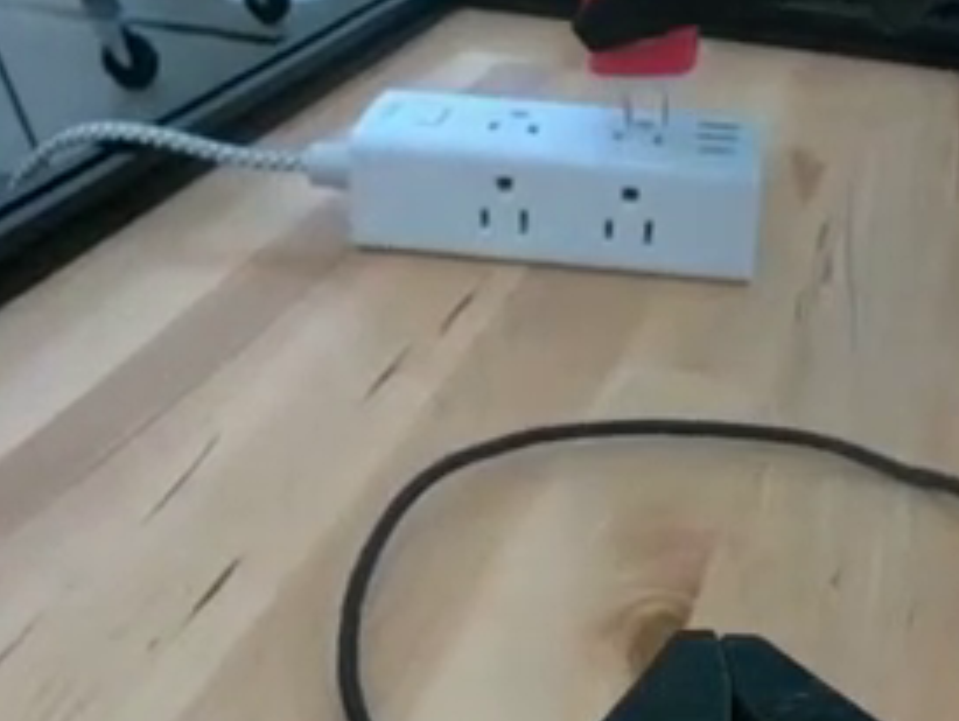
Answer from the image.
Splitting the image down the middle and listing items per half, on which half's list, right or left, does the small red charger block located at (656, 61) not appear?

Left.

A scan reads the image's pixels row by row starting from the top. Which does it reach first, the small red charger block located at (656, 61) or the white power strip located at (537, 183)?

The small red charger block.

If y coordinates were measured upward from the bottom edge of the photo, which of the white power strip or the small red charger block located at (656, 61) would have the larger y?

The small red charger block.

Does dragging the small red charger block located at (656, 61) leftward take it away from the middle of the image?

No.

